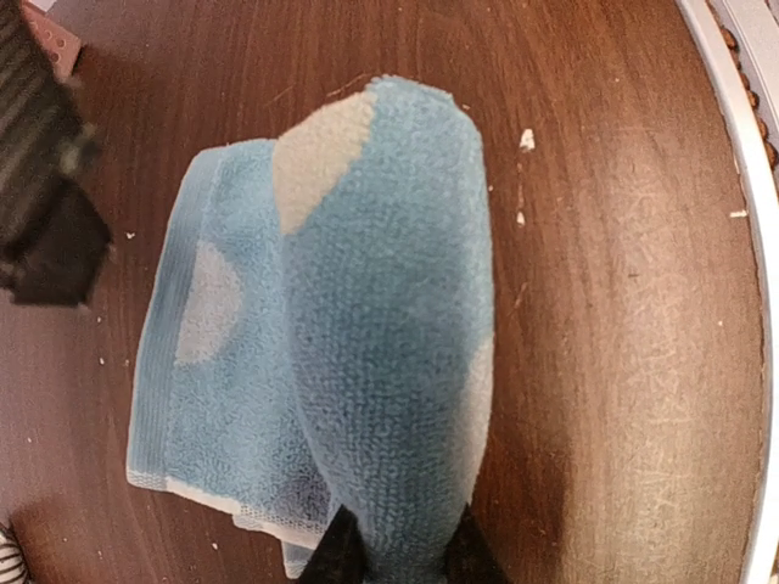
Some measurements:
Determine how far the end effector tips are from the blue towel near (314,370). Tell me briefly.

Around 4.9 cm to the blue towel.

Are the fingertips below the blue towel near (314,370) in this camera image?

Yes.

